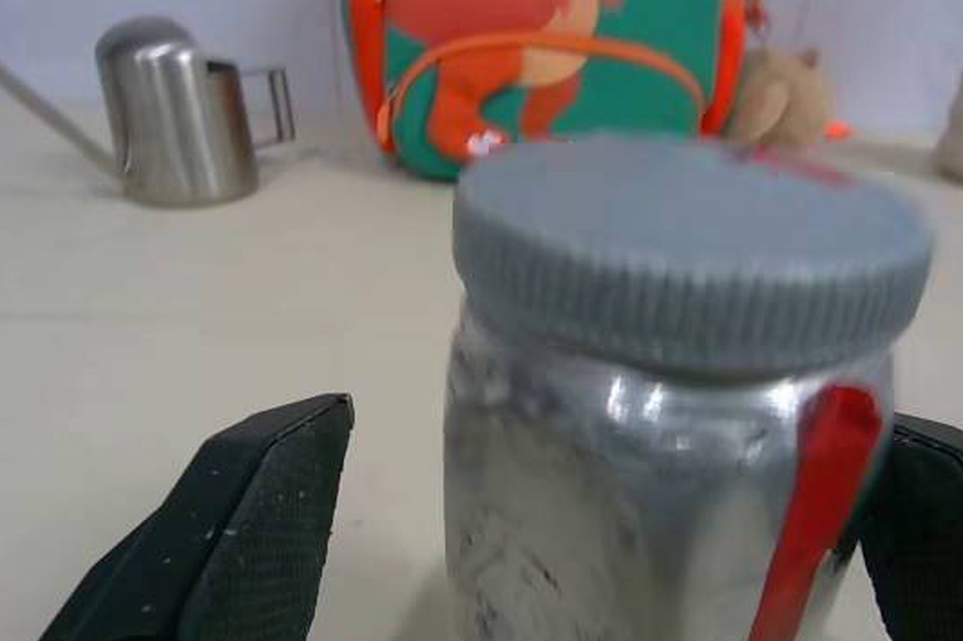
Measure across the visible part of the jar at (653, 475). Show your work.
Real size ≈ 4.1 cm
Opposite edges: (445, 468), (863, 484)
Apparent size = √((863 − 445)² + (484 − 468)²) = 418 px
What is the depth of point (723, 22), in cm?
46.0
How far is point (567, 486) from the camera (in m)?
0.066
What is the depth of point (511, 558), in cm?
7.4
